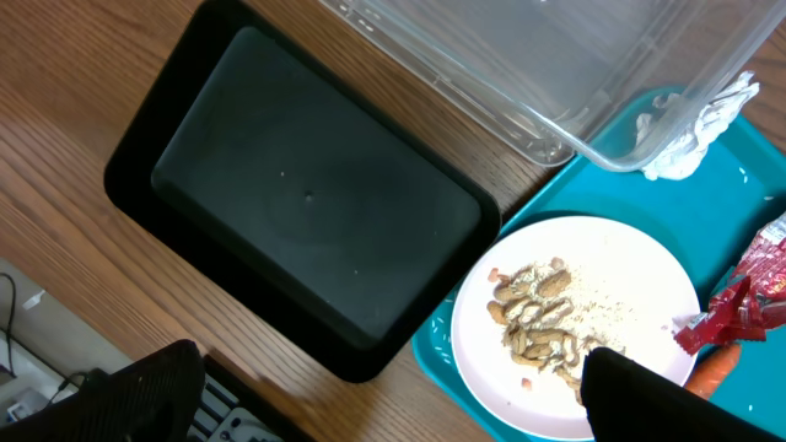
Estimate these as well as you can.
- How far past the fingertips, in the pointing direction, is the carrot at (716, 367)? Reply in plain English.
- The remaining forward travel before the fingers are even with the carrot at (716, 367) is 15.5 cm.
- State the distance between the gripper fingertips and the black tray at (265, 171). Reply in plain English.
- The gap between the jaw tips and the black tray at (265, 171) is about 27.3 cm.
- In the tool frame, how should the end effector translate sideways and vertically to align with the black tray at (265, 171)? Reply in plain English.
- The in-plane displacement from the gripper axis to the black tray at (265, 171) amounts to 10.8 cm left and 3.7 cm down.
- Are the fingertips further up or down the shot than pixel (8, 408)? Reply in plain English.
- In the shot, the fingertips appear further up.
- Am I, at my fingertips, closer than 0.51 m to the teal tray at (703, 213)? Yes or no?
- yes
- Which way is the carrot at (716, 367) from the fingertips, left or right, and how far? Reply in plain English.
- In the left-right direction, the carrot at (716, 367) is displaced from the claw by 25.0 cm right.
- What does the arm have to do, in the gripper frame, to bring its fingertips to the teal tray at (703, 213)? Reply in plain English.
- The fingertips will meet the teal tray at (703, 213) after a gripper-frame move of 23.7 cm right, 5.5 cm down and 20.6 cm forward.
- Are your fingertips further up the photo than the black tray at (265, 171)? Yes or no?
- No.
